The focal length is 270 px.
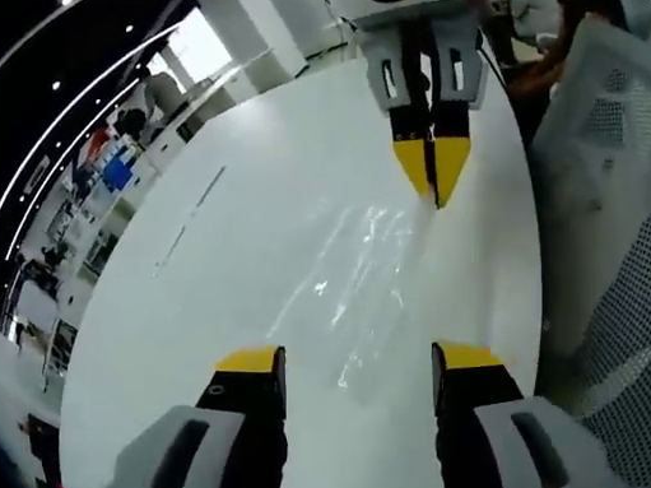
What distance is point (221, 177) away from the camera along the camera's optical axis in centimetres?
56.2

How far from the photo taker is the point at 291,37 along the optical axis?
3653 mm

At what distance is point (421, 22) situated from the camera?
11.9cm

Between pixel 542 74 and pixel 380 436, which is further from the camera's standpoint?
pixel 542 74

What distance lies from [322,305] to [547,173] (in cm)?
25.7

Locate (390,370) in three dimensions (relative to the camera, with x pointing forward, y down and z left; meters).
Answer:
(0.184, 0.096, -0.046)

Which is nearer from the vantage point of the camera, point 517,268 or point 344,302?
point 517,268

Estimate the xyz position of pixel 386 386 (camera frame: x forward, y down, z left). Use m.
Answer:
(0.178, 0.107, -0.042)

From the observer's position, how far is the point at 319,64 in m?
3.659

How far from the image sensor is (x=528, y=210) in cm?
18.9

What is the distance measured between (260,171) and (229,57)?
4.954 meters

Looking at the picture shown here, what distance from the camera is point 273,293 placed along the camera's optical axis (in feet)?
0.940

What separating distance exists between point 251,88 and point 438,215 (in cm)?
365.4

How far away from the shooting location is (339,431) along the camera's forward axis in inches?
6.80

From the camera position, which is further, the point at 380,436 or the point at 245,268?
the point at 245,268

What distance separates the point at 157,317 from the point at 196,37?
562.1 cm

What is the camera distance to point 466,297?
0.184m
